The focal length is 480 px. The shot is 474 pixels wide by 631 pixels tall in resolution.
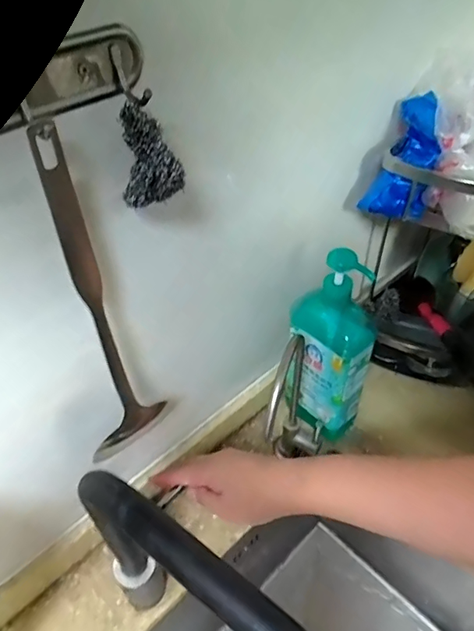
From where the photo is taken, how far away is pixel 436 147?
53.8 cm

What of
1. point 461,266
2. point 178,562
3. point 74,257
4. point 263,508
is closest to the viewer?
point 178,562

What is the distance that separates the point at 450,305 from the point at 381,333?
10.5cm

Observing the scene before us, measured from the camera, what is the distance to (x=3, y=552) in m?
0.479

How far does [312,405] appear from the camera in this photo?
0.649 m

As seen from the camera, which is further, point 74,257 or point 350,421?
point 350,421

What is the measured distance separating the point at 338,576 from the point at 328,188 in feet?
2.208

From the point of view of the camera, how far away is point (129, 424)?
47.7 centimetres

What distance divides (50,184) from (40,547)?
404mm

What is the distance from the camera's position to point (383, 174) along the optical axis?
0.555 meters

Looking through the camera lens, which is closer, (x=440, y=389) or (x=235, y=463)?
(x=235, y=463)

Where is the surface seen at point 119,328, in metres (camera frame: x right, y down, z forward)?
(-0.104, 0.011, 0.428)

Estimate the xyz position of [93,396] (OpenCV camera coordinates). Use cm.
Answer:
(-13.0, 7.3, 43.9)

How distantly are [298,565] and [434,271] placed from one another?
0.523 m

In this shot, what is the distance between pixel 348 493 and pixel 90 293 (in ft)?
0.879

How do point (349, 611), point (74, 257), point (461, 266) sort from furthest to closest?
point (349, 611) > point (461, 266) > point (74, 257)

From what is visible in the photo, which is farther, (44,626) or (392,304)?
(392,304)

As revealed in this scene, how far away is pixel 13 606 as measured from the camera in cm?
53.4

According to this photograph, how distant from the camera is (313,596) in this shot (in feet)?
2.396

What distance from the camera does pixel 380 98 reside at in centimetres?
69.8

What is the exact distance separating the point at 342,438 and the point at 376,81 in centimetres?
50.0

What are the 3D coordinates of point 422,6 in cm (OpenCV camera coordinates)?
(20.3, -33.8, 52.8)

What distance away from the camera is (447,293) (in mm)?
696
